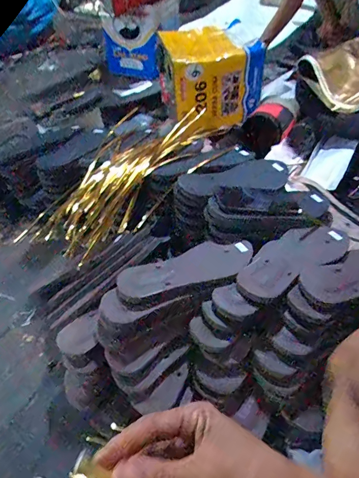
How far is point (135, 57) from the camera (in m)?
1.482
